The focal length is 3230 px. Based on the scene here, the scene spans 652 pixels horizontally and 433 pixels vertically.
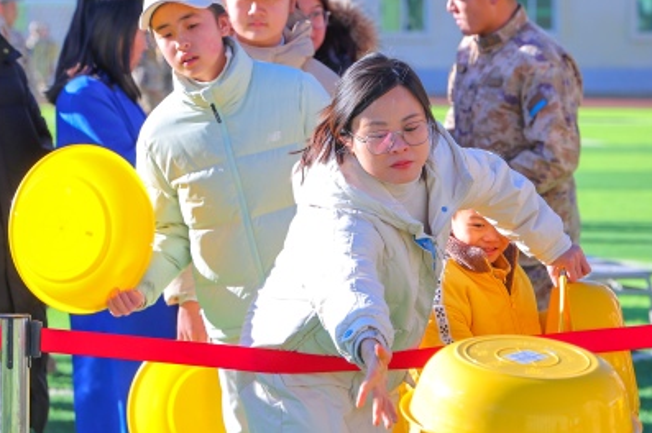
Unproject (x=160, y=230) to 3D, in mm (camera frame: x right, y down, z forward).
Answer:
(-531, 45, 10347)

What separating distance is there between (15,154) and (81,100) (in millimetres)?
336

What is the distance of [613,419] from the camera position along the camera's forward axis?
8.13 metres

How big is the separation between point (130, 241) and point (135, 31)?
9.86 ft

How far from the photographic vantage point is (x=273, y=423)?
28.8ft

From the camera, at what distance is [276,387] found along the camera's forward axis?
8.75 metres

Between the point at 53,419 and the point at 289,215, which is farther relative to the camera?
the point at 53,419

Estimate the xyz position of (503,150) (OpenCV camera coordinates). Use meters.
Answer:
(0.74, -0.28, 13.39)

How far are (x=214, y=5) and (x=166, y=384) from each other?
53.8 inches

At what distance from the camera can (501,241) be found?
1009cm

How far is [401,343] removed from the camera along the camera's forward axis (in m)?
8.90

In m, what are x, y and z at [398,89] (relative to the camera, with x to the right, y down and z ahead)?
(0.19, -0.34, 8.50)

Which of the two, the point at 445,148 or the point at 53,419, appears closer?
the point at 445,148

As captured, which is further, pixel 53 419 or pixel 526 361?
pixel 53 419

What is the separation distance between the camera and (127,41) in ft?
41.7

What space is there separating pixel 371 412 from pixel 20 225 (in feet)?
5.75

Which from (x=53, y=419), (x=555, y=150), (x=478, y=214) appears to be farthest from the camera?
(x=53, y=419)

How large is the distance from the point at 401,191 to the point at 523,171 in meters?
4.50

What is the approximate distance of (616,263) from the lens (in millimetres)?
22607

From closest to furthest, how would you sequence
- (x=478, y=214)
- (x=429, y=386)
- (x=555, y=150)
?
1. (x=429, y=386)
2. (x=478, y=214)
3. (x=555, y=150)

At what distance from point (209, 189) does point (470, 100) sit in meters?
3.53

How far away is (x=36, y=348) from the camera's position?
8.58 meters

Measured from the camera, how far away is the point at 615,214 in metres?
37.2
